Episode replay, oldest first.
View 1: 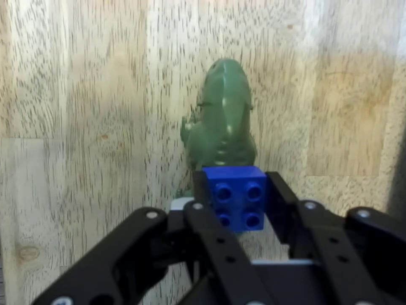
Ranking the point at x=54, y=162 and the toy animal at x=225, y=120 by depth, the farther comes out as the point at x=54, y=162.
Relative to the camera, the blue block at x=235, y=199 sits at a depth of 16.3 cm.
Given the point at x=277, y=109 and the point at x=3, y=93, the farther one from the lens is the point at x=277, y=109.
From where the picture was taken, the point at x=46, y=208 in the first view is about 22.3 cm away.
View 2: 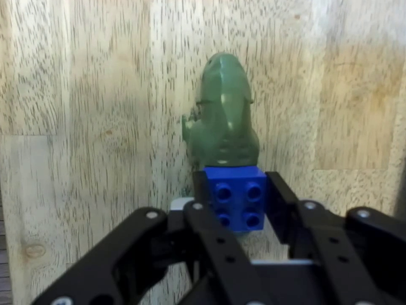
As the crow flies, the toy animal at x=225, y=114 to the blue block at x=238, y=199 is 4.9 cm.
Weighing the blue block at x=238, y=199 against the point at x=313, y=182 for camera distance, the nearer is the blue block at x=238, y=199.
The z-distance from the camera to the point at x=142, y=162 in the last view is 22.7 cm.
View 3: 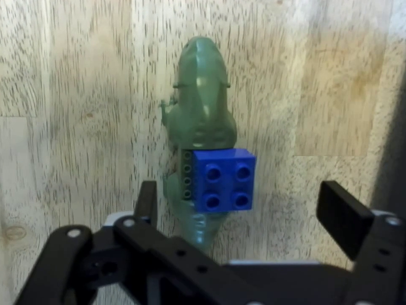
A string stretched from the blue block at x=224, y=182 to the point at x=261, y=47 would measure 11.6 cm.
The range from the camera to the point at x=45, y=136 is 21.4 cm.
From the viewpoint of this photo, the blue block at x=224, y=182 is 17.2 cm away.
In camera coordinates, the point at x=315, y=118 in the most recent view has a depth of 25.4 cm.
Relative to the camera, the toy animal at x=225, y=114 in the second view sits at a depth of 18.0 cm.
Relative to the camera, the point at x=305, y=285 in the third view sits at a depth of 8.9 cm.
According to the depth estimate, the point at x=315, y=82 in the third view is 24.7 cm from the camera.
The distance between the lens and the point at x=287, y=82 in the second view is 23.7 cm.
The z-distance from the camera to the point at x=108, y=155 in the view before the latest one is 22.1 cm.
